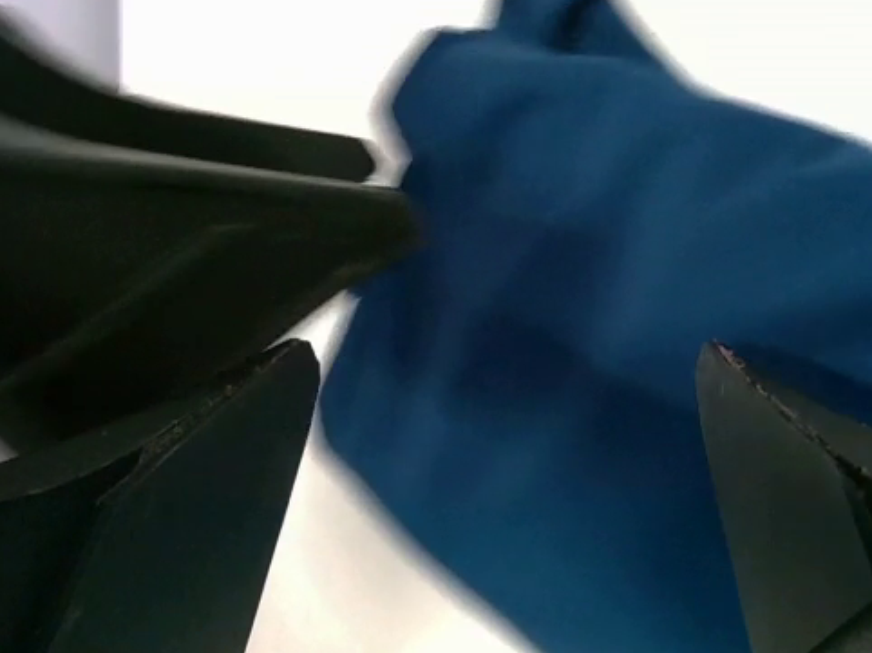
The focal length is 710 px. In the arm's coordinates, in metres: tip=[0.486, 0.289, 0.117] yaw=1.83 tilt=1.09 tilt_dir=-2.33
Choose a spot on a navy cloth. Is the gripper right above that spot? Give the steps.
Navy cloth: at (717, 326)
Where the gripper would land: (662, 339)
Offset right in the picture: about 0.017 m
Offset up in the picture: about 0.005 m
Picture right, in the arm's axes = (cos(yaw), sin(yaw)) = (cos(1.83), sin(1.83)) = (-0.256, 0.967)
Picture up, in the arm's axes = (-sin(yaw), cos(yaw)) = (-0.967, -0.256)
Move = offset right * picture right + offset up * picture up = 0.017 * (-0.256, 0.967) + 0.005 * (-0.967, -0.256) = (-0.009, 0.015) m
New position = tip + move = (0.486, 0.289) + (-0.009, 0.015) = (0.477, 0.304) m
Distance to move = sqrt((-0.009)^2 + 0.015^2) = 0.017 m
Lined up (within 0.02 m)? 0.017 < 0.02, so yes
